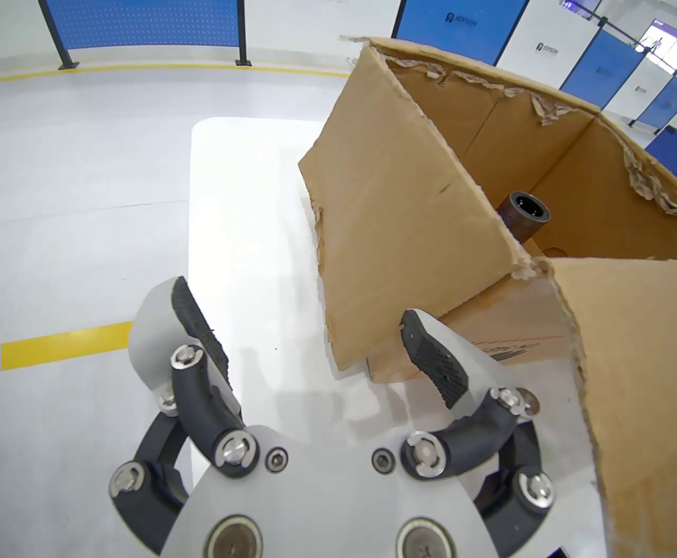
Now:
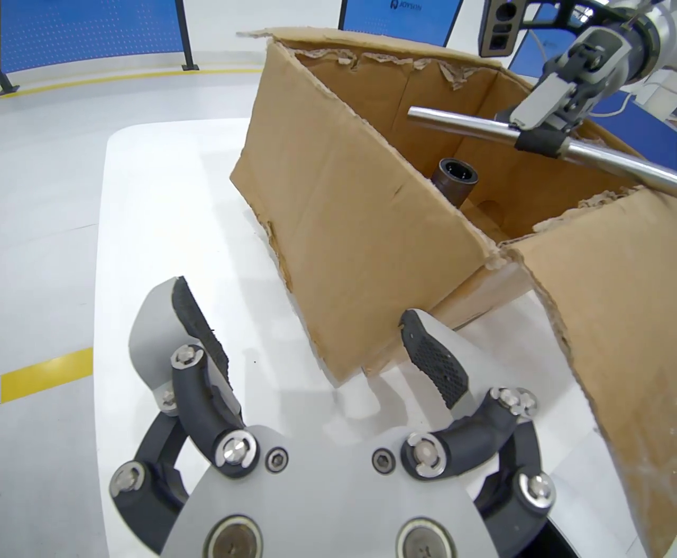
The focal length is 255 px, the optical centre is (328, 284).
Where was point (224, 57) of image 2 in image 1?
[276, 55]
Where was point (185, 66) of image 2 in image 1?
[238, 61]
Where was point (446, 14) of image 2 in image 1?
[500, 31]
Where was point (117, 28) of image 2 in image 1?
[178, 17]
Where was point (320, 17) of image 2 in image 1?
[374, 24]
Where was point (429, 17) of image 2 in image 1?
[483, 32]
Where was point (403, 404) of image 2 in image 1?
hidden
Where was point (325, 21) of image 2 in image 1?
[378, 28]
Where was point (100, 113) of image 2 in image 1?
[155, 99]
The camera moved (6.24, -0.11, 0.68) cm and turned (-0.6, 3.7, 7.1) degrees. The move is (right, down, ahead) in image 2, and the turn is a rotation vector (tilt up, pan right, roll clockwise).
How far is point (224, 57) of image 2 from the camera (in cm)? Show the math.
Same point in image 1: (276, 55)
Lens distortion: too large to triangulate
Estimated depth ≈ 220.7 cm
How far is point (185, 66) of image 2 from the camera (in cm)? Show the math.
Same point in image 1: (238, 61)
Lens distortion: too large to triangulate
Estimated depth ≈ 208.8 cm
